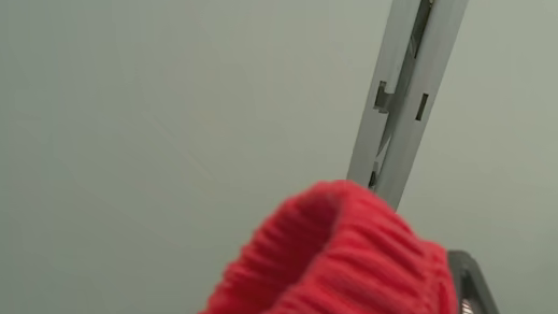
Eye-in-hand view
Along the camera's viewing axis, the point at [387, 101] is 25.8 in out.
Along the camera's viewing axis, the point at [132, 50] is 24.3 in out.
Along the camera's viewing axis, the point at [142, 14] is 23.8 in out.
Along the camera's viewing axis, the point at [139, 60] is 24.5 in out.
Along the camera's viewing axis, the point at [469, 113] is 25.9 in out.
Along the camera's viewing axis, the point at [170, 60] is 24.6 in out.
